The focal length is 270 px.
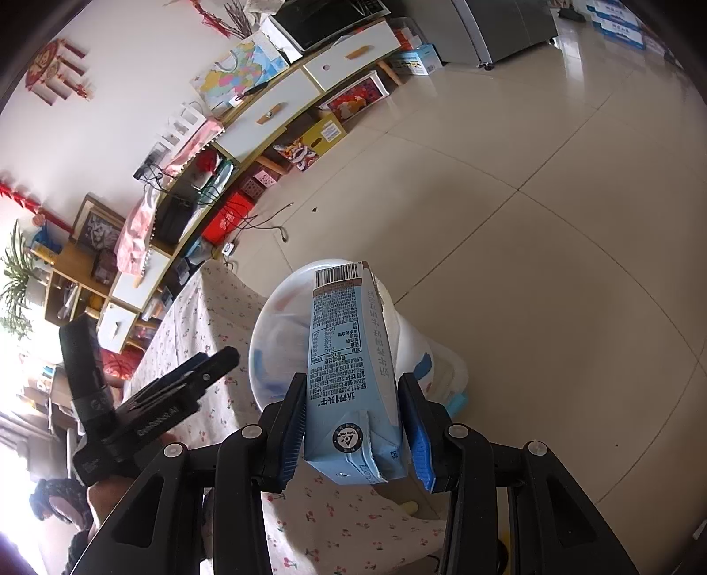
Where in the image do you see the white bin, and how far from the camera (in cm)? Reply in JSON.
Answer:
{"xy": [274, 318], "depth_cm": 32.5}

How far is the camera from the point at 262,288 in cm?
86.6

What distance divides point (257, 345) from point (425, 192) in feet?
1.913

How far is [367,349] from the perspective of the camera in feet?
0.378

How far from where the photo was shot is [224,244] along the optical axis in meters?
1.168

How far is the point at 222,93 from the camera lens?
2.723 ft

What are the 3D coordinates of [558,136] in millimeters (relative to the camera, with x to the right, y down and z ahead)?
(582, -502, 491)

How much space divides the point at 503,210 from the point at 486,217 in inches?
1.80

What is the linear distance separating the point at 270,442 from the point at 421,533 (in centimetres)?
29.4

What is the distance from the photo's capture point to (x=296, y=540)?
0.178m

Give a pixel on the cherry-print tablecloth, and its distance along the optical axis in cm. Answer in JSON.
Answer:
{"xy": [194, 318], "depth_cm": 40.8}

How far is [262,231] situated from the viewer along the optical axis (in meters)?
1.020

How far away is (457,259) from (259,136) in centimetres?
93.8

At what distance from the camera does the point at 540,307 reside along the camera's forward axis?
42.1 cm

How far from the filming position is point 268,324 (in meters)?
0.322

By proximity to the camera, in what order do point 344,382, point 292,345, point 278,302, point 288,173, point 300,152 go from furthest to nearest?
point 288,173 > point 300,152 > point 292,345 > point 278,302 > point 344,382

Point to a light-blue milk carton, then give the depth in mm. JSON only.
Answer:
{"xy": [349, 376], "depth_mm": 109}

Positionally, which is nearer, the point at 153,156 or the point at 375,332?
the point at 375,332

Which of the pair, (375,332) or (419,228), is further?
(419,228)

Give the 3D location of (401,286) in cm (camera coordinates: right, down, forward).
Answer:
(10.1, -5.4, 59.6)
